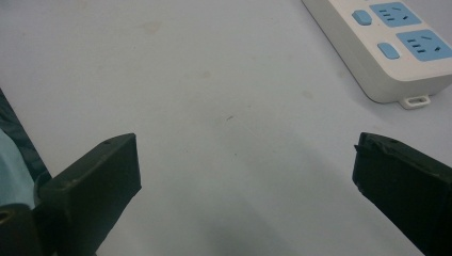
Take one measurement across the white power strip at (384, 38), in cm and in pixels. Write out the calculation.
Actual span ≈ 7.5 cm
Opposite edges: (347, 64), (417, 16)
Span in pixels = √((417 − 347)² + (64 − 16)²) = 85 px
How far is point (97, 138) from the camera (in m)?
0.169
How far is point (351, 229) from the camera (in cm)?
14.0
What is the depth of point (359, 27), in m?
0.199
